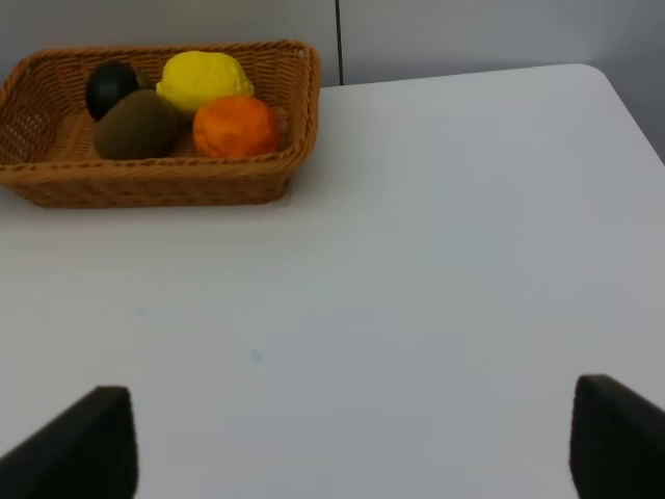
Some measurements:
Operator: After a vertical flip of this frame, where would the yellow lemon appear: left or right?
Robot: Left
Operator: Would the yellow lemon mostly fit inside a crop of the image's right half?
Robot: No
